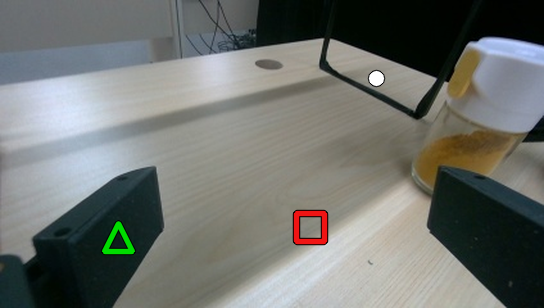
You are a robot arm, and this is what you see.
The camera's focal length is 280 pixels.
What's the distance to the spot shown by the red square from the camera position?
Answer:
222 mm
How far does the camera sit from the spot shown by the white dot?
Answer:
493 mm
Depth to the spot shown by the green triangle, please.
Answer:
69 mm
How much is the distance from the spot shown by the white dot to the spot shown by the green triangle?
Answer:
504 mm
